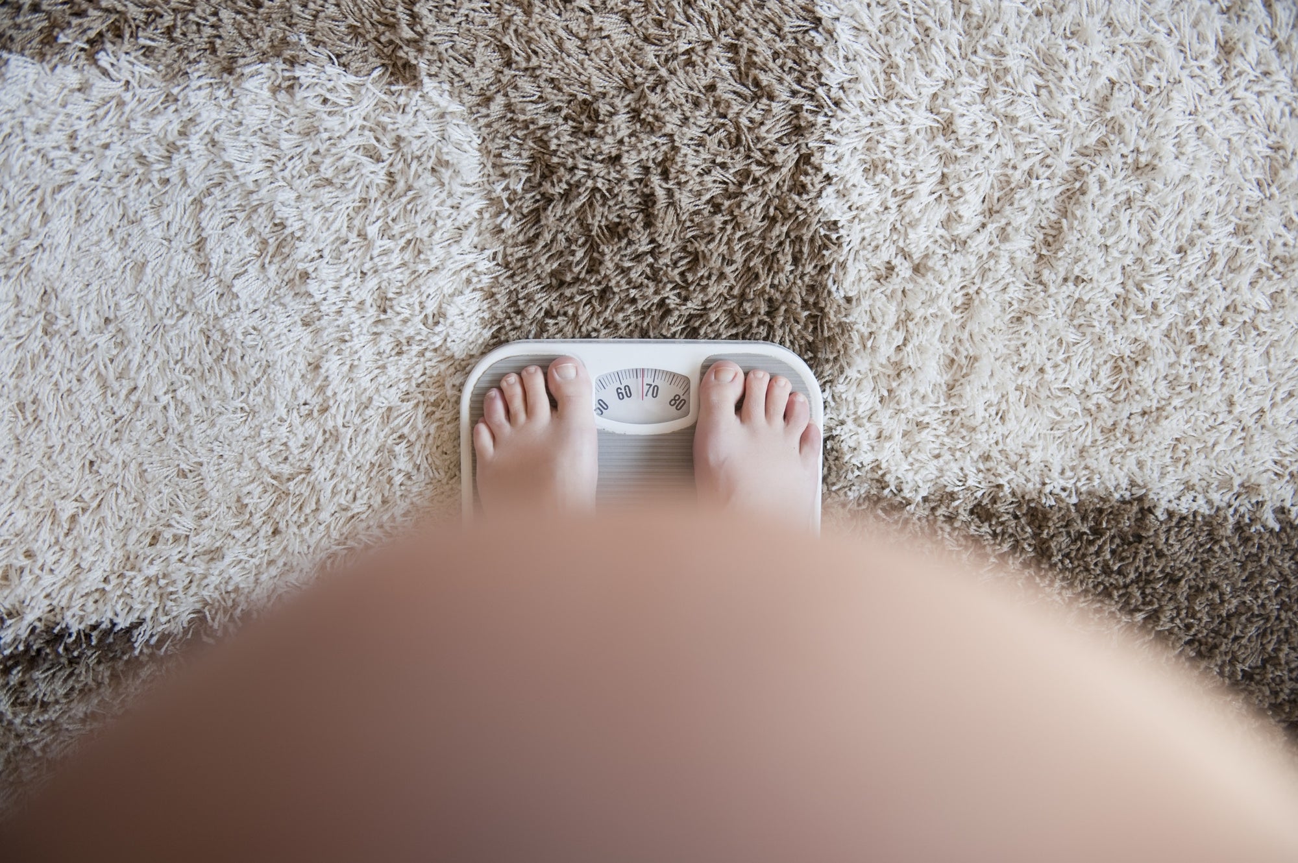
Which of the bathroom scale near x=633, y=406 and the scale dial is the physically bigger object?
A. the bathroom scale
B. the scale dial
A
